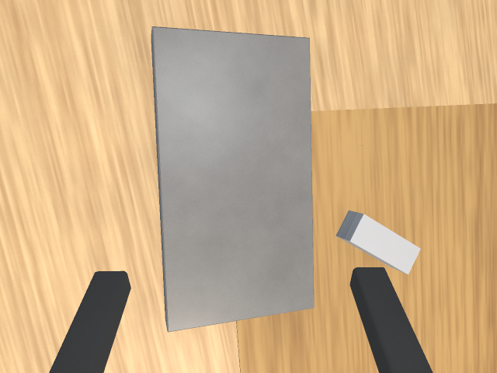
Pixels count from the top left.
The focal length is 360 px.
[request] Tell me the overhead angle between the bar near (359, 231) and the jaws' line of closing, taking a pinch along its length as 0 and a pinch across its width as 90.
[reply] 30°
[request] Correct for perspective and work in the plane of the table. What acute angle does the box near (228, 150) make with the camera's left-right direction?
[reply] 88°
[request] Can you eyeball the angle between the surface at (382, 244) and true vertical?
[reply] 90°
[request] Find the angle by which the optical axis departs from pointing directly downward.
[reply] 17°
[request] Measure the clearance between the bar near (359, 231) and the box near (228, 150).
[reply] 3 cm
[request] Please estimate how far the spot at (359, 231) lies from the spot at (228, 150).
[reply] 12 cm
